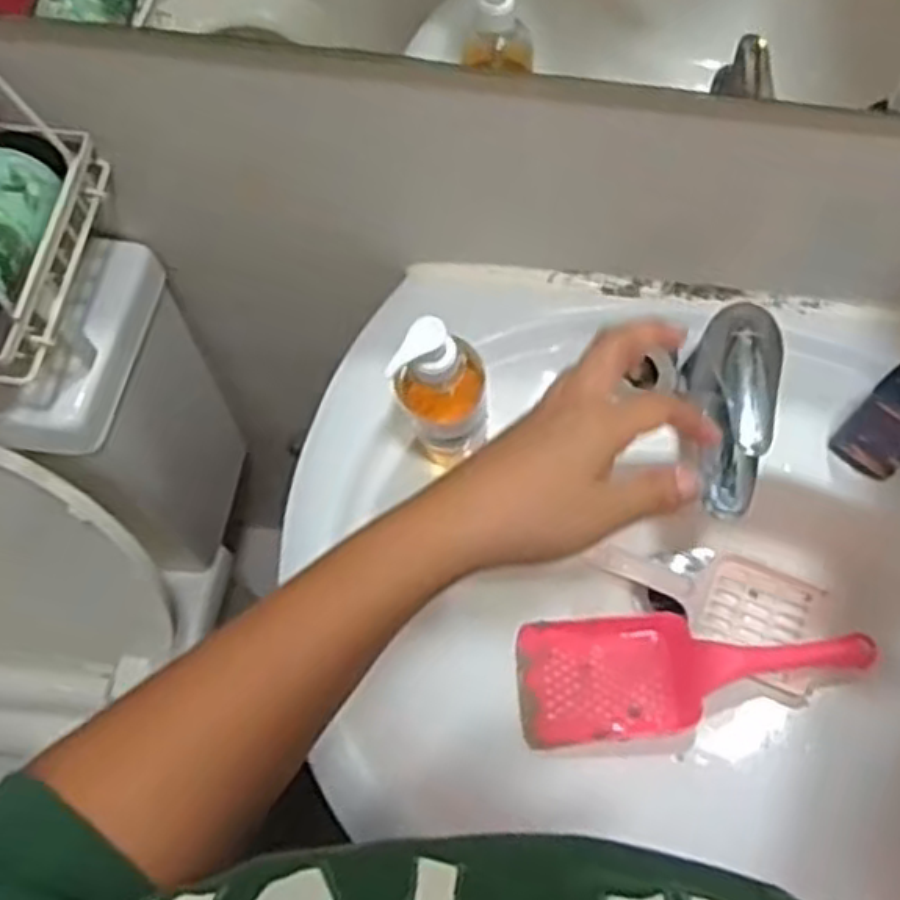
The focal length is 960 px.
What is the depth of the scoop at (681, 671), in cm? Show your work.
Edges: (517, 685), (876, 657)
True span ≈ 27.0 cm
Span in the image = √((876 - 517)² + (685 - 657)²) = 360 px
Distance = focal length × true span / span in the image = 960 × 27.0 / 360 = 72.0 cm
